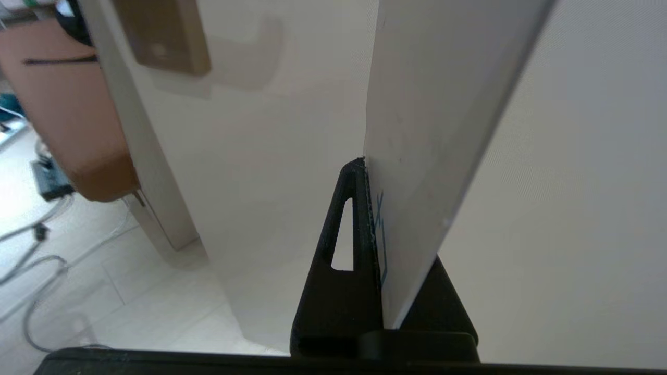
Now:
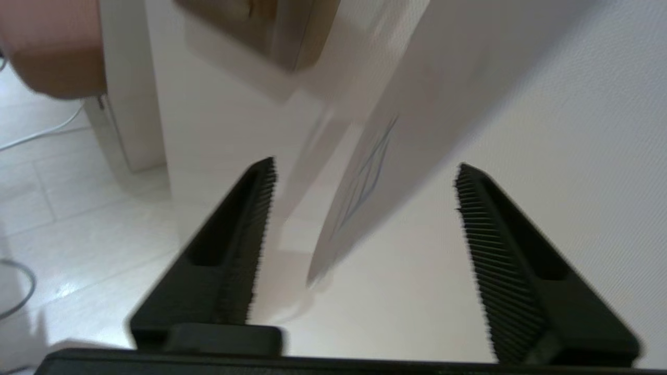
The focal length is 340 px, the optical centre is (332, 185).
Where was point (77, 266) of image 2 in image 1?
[147, 336]
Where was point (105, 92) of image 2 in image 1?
[139, 187]
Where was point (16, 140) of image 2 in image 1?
[87, 250]
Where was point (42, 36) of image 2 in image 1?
[88, 158]
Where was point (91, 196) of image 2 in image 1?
[148, 277]
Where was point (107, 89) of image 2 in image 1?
[140, 184]
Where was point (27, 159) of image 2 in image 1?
[96, 262]
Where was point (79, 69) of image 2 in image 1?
[117, 174]
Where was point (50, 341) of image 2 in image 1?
out of view
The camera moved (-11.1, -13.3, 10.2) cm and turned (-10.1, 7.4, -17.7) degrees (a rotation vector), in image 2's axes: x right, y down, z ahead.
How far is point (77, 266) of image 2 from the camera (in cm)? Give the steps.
In image 1: (147, 336)
Lens distortion: small
Without the rotation = (147, 336) rotated by (10.1, -7.4, 17.7) degrees = (66, 209)
Shift in y = 209 − 266 = -57 px
Pixels from centre = 209 − 185 = 24 px
Depth = (focal length × move down − pixels from centre × move ahead) ÷ shift = (340 × (-13.3) − 24 × 10.2) ÷ (-57) = (-4522 − 244.8) ÷ (-57) = -4766.8 ÷ (-57) = 83.6 cm
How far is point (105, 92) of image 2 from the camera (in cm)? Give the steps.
In image 1: (139, 187)
Lens distortion: small
Without the rotation = (139, 187) rotated by (10.1, -7.4, 17.7) degrees = (89, 51)
Shift in y = 51 − 92 = -41 px
Pixels from centre = 51 − 185 = -134 px
Depth = (focal length × move down − pixels from centre × move ahead) ÷ shift = (340 × (-13.3) − (-134) × 10.2) ÷ (-41) = (-4522 − (-1366.8)) ÷ (-41) = -3155.2 ÷ (-41) = 77.0 cm
